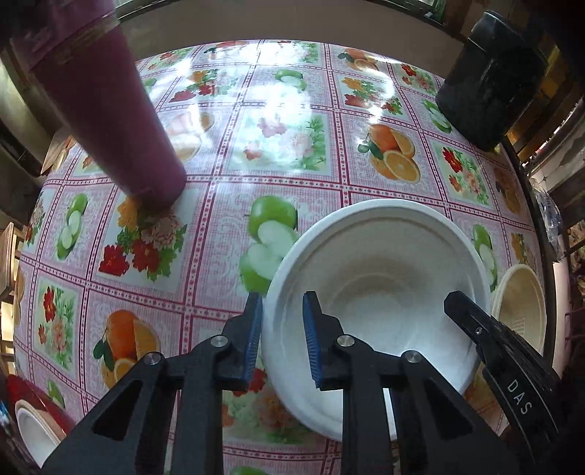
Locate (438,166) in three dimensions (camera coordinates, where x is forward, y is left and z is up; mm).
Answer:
(222, -198, 93)

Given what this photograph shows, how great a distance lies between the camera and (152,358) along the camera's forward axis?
0.206ft

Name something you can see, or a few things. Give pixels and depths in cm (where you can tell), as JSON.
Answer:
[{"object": "maroon flask", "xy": [109, 106], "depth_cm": 8.6}, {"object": "white bowl", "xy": [380, 277], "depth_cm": 15.9}, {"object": "black container", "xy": [490, 80]}]

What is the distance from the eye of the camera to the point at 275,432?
5.07 inches

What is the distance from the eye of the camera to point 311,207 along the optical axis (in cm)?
19.5

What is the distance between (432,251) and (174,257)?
20.3cm

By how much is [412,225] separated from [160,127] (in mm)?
199

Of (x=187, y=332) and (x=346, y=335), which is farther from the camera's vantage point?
(x=187, y=332)

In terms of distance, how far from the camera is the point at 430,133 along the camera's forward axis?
24.4 centimetres

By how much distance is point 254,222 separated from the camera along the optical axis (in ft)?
0.62

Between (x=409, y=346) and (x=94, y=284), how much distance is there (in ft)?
0.94

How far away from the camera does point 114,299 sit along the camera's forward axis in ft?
0.53

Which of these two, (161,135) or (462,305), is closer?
(462,305)

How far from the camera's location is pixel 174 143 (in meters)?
0.22

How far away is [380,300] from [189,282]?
5.93 inches

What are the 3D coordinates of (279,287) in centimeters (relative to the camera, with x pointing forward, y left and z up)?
(11.2, 0.1, -2.4)

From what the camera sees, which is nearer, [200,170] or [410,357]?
[410,357]

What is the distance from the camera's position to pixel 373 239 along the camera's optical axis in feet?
0.47
